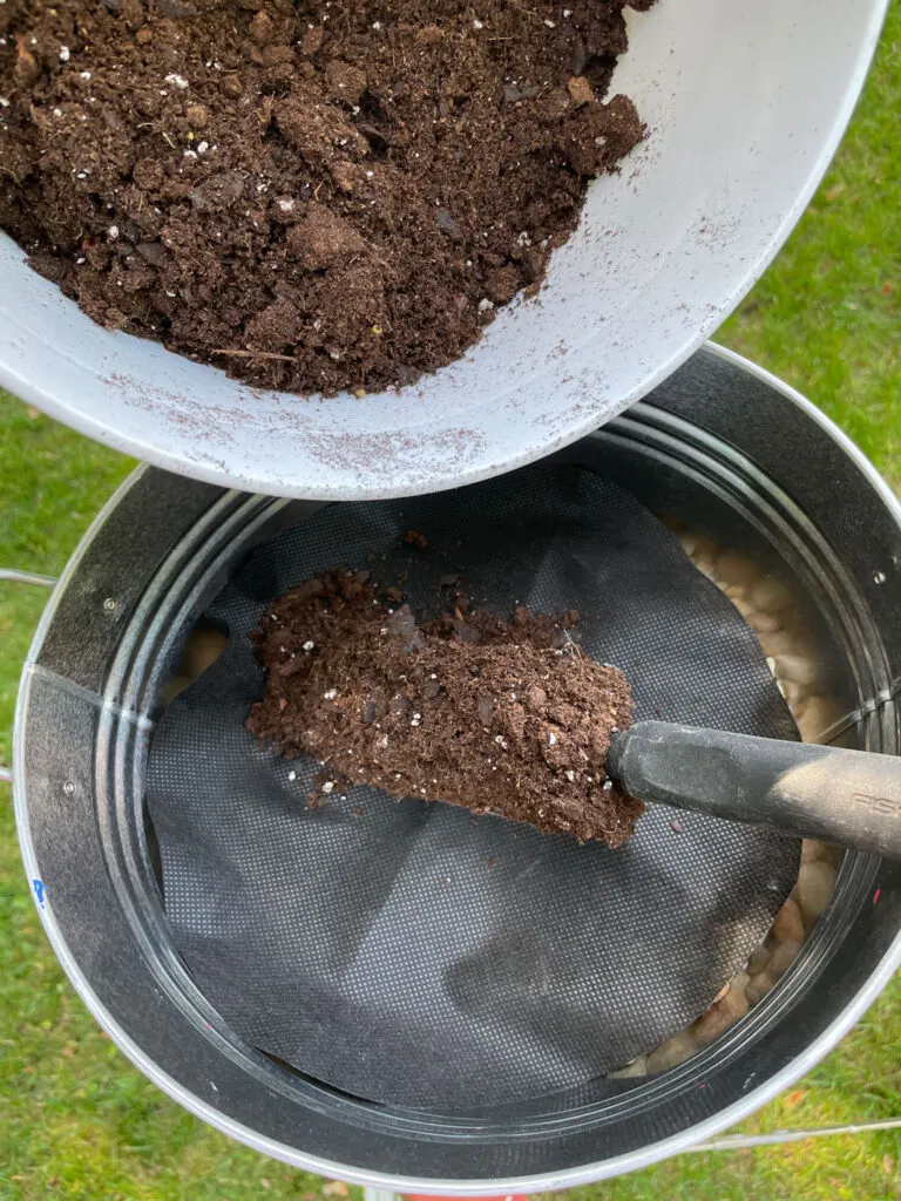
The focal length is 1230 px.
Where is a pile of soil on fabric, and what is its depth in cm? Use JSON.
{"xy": [446, 705], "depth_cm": 41.8}
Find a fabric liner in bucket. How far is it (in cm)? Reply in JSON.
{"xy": [446, 883], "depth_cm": 45.2}
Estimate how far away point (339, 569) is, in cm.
47.1
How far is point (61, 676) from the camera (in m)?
0.41
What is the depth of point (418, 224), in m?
0.36
